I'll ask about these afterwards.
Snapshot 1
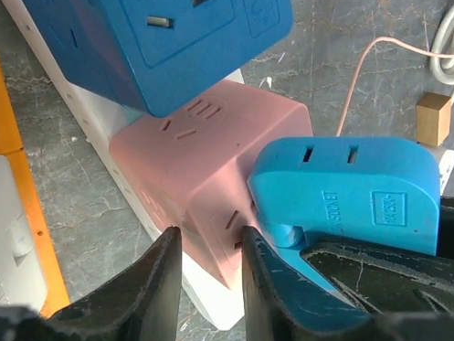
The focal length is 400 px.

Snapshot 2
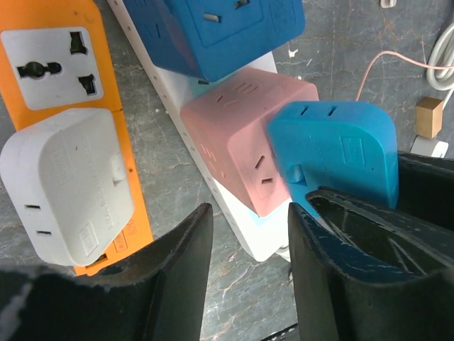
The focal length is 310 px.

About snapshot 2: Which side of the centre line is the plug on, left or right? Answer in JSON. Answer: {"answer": "right"}
